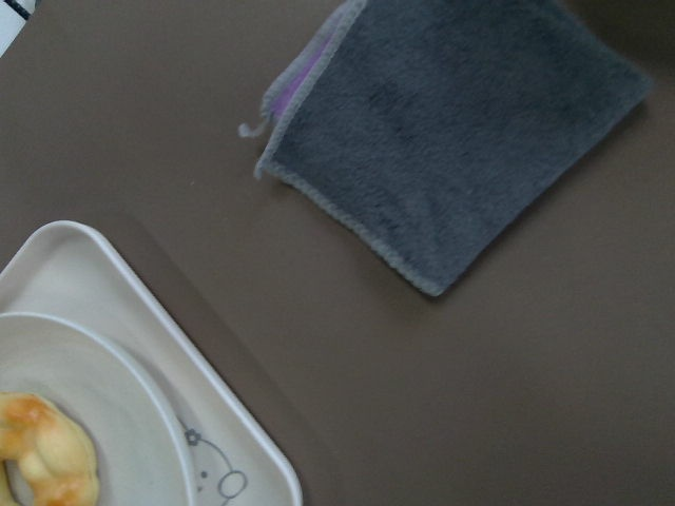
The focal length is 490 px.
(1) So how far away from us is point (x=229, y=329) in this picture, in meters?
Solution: Close to 0.258 m.
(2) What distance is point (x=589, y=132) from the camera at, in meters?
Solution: Estimated at 0.208 m.
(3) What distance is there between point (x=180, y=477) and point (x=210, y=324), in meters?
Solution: The distance is about 0.079 m.
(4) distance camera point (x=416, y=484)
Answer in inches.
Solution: The depth is 9.2 in.
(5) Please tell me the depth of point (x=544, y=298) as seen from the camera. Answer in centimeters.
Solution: Approximately 21.6 cm.
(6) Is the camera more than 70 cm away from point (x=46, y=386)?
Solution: No
